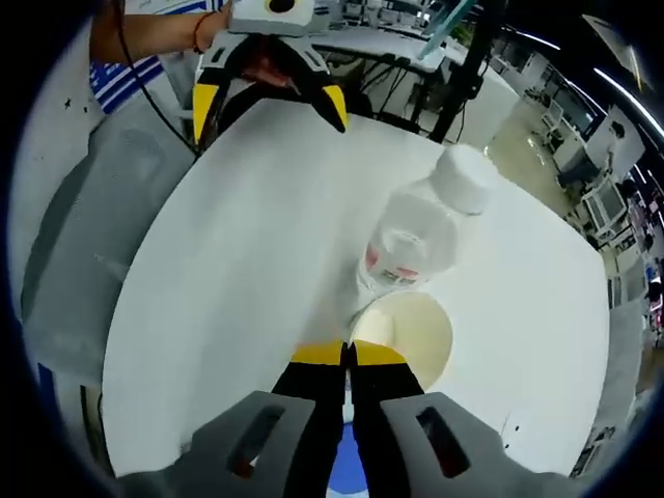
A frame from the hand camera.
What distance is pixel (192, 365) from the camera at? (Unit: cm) Roughly 16.5cm.
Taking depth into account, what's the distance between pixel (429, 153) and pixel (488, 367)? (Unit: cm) Roughly 35.5cm.
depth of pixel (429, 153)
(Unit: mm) Roughly 349mm.
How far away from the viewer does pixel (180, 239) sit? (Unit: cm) Roughly 22.4cm.
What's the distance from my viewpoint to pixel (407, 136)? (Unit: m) Roughly 0.363m.
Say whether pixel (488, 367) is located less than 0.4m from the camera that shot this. Yep.
